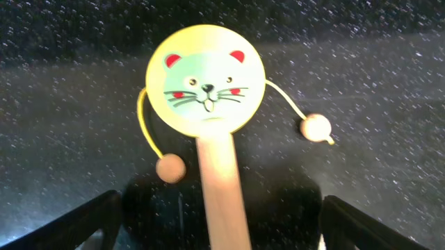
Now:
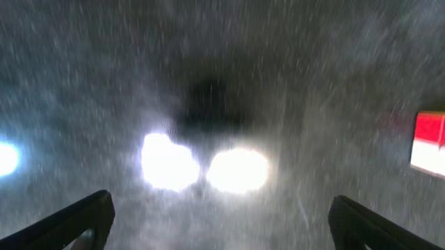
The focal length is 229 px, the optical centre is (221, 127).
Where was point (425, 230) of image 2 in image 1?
out of view
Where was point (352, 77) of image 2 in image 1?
out of view
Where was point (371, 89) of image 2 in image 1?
out of view
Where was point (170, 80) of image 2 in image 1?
out of view
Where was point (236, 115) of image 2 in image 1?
out of view
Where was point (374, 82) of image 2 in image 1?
out of view
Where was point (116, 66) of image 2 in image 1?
out of view
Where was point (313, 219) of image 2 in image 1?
out of view
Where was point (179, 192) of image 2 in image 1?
out of view
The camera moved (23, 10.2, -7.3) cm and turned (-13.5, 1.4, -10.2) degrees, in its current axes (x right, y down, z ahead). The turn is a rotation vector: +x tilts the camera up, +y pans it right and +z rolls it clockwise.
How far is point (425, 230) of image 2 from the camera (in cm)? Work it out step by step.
Same point in image 1: out of view, so can't triangulate
Estimated depth ≈ 23.5 cm
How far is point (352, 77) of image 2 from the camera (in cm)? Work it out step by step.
Same point in image 1: out of view, so can't triangulate
Estimated depth ≈ 20.7 cm
